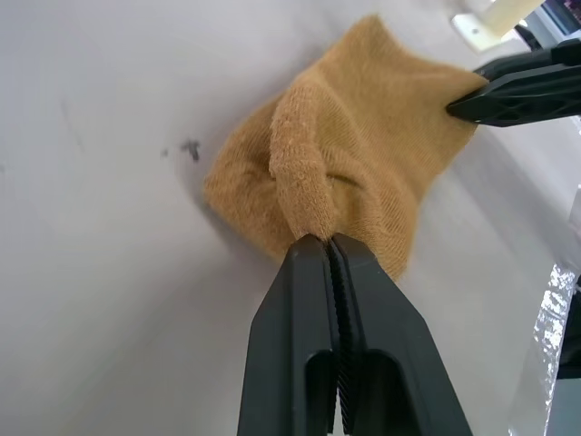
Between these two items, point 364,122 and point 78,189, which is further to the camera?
point 364,122

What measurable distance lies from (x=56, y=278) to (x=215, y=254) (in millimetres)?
44

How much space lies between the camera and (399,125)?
0.595 ft

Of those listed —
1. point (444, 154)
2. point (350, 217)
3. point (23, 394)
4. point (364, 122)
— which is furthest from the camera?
point (444, 154)

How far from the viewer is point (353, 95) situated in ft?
0.56

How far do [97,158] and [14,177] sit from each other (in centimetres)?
2.3

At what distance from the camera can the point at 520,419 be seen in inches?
6.22

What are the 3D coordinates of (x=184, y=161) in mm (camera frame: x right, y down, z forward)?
(-38, -21, 127)

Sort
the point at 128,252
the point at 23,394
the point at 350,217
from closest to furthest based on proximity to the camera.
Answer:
the point at 23,394 < the point at 128,252 < the point at 350,217

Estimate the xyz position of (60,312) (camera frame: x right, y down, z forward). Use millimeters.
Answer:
(-59, 23, 90)

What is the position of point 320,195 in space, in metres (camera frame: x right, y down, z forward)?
(0.008, -0.007, 0.099)

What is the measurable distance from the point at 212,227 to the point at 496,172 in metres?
0.23

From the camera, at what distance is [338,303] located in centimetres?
7.3

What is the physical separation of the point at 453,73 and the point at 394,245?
11.3 centimetres

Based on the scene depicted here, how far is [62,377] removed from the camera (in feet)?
0.28

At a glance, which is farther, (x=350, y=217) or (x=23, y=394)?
(x=350, y=217)

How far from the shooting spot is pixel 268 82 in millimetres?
171

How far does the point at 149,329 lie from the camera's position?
0.321 feet

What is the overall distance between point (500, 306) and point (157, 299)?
0.17 m

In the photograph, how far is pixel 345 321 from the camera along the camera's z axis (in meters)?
0.07

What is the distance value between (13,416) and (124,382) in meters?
0.02

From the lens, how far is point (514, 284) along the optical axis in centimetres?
20.4

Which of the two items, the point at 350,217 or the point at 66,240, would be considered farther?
the point at 350,217
